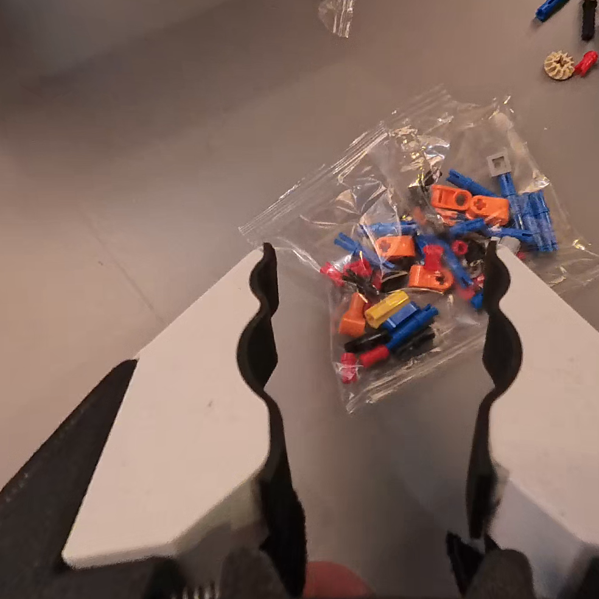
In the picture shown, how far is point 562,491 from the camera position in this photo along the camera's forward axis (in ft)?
0.203

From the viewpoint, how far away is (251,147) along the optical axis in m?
0.202

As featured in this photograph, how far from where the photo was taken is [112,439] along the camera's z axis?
81mm

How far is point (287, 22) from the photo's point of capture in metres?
0.214

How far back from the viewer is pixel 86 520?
0.229 feet

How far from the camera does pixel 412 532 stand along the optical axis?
161 millimetres

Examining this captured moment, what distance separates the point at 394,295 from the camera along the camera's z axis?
172 mm

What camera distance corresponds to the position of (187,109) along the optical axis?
0.689ft

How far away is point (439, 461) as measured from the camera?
165 mm
